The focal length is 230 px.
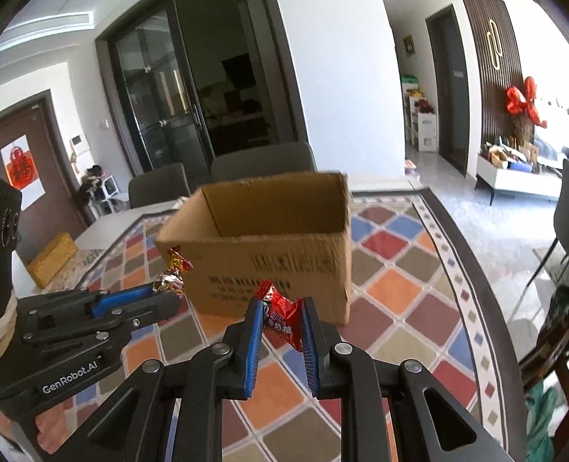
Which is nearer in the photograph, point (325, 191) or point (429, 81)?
point (325, 191)

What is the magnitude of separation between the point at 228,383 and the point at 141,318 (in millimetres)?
86

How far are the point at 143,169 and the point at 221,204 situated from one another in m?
1.912

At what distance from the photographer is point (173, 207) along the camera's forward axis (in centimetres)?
76.3

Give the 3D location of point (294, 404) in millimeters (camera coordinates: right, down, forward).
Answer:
(11, 189, 204)

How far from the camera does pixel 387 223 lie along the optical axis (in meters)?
0.442

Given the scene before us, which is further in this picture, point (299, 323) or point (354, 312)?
point (354, 312)

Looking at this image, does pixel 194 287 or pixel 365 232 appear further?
pixel 365 232

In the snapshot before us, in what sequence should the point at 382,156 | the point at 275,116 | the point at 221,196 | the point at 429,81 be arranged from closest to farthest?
the point at 221,196 < the point at 382,156 < the point at 275,116 < the point at 429,81

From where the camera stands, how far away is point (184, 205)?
32.4cm

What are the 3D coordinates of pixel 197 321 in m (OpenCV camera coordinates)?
(-0.136, 0.141, 0.328)

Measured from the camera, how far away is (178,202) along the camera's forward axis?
0.790m

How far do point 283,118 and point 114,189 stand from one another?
67.28 inches

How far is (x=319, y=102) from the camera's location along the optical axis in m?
1.191

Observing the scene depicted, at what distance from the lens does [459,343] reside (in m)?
0.205

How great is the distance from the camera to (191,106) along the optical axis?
55.56 inches

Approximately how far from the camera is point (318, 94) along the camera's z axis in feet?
3.811

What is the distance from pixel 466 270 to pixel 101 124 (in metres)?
2.496

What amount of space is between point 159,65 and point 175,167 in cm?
115.1

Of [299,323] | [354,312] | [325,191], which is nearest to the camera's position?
[299,323]

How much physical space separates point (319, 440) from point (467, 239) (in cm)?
176.3

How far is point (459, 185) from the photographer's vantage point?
1.960 metres

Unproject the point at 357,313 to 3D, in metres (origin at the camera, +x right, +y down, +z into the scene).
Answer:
(0.099, 0.110, 0.290)
